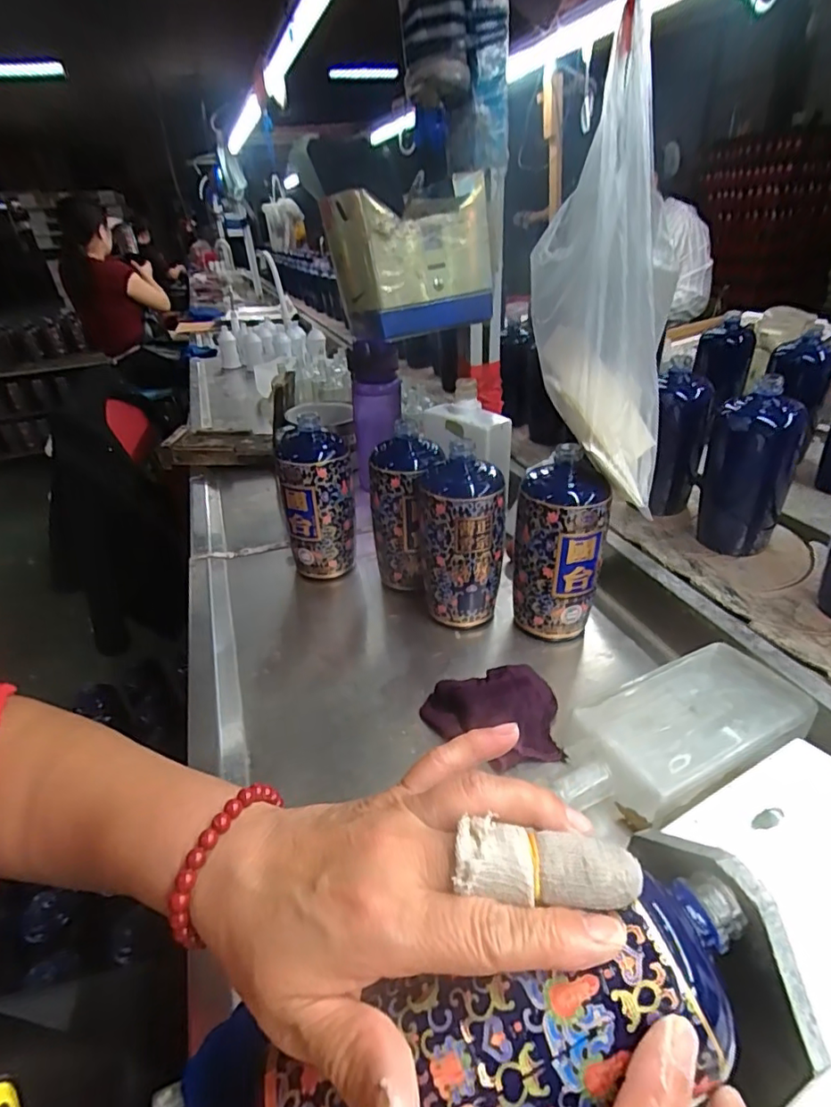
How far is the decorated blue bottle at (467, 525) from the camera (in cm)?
54.5
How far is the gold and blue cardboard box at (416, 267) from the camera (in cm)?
57.9
